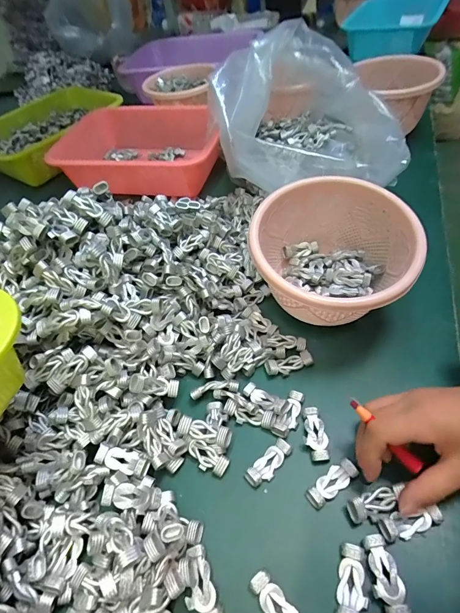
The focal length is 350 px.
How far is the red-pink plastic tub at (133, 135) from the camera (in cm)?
59.0
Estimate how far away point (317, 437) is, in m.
0.279
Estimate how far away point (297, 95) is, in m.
0.403
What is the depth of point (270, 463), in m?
0.273
